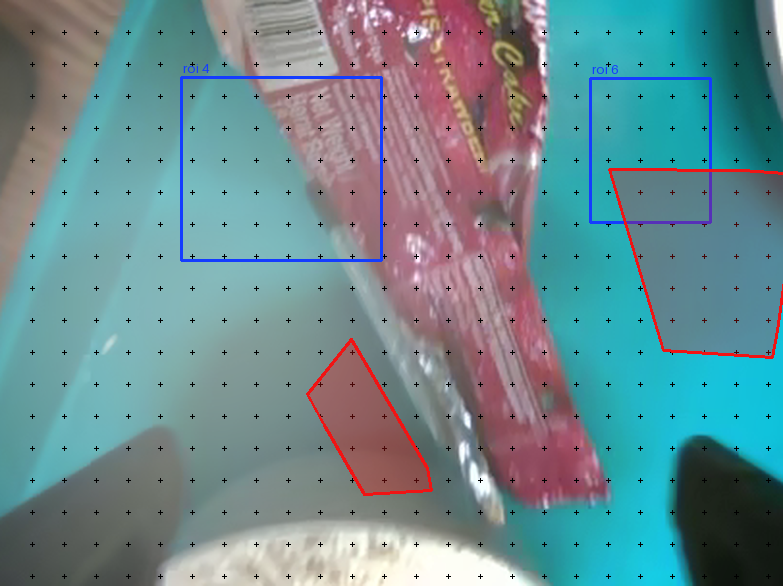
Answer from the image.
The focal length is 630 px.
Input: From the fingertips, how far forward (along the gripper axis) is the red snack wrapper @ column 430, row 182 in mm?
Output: 33 millimetres
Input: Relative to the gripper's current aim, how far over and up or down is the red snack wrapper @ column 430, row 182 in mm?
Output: 0 millimetres to the right, 33 millimetres up
